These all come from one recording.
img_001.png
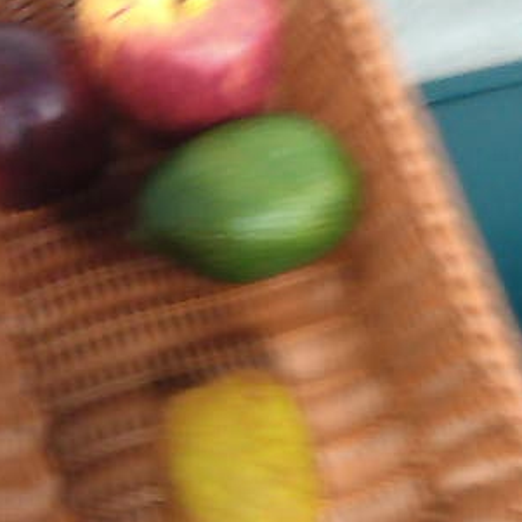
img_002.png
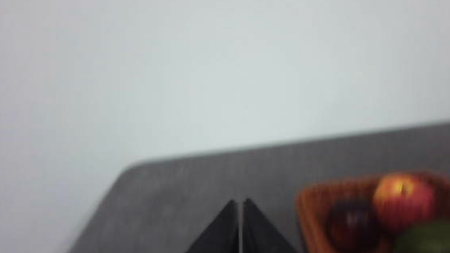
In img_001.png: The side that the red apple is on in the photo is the left.
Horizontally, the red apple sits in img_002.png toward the right.
